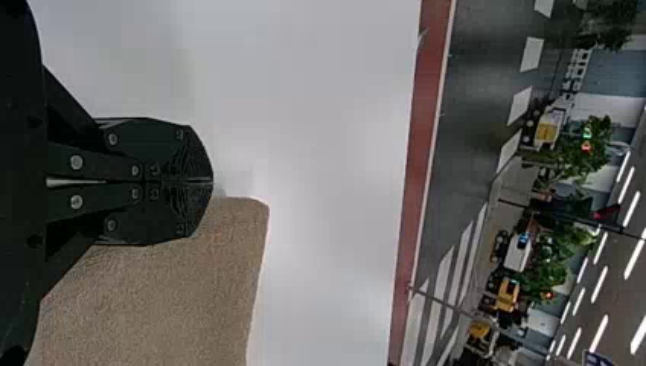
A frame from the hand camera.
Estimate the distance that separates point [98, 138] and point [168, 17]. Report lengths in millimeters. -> 129mm
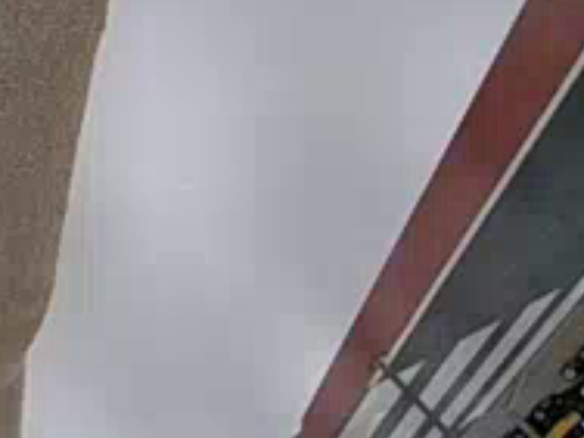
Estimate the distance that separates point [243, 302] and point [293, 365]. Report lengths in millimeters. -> 179mm
